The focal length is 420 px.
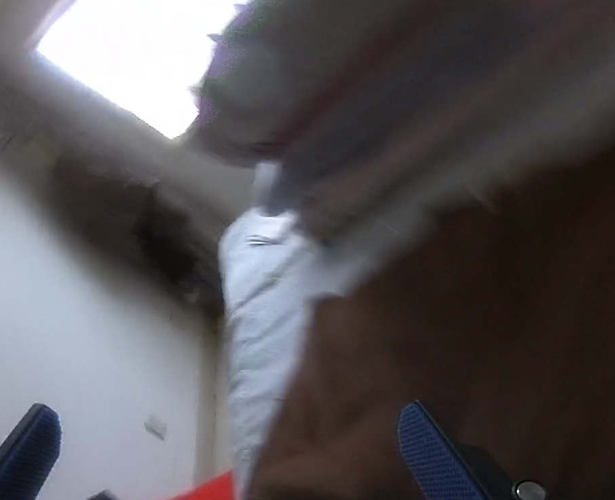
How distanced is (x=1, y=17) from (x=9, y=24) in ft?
0.311

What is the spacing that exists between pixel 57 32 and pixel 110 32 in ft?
1.175

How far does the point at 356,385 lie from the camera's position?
16.83 inches

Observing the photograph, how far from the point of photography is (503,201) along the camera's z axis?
430 millimetres

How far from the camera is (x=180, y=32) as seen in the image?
7.261ft

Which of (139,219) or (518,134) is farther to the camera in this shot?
(139,219)

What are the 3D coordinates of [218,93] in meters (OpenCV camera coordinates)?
(-0.162, -0.309, 0.764)

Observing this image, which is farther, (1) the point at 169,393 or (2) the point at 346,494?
(1) the point at 169,393

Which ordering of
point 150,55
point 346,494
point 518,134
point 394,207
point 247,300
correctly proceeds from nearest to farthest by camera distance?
point 346,494 < point 518,134 < point 394,207 < point 247,300 < point 150,55

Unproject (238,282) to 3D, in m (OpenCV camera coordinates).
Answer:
(-0.199, 0.094, 1.194)

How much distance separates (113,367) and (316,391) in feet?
4.555

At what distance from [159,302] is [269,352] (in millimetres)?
1655

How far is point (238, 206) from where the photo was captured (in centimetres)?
256.4

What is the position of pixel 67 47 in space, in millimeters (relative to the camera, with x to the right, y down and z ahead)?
(-1395, -1311, 2045)

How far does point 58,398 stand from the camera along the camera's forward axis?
119.0 cm

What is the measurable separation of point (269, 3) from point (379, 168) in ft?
1.296

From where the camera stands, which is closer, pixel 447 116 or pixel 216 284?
pixel 447 116

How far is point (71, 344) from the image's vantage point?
1436mm

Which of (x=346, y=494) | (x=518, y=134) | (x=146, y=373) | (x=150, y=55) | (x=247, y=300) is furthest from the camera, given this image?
(x=150, y=55)

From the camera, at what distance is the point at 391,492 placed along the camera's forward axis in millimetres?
303

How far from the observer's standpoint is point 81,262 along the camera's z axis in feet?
6.158

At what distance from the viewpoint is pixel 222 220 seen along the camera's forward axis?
2.498 meters

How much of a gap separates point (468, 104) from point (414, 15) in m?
0.193
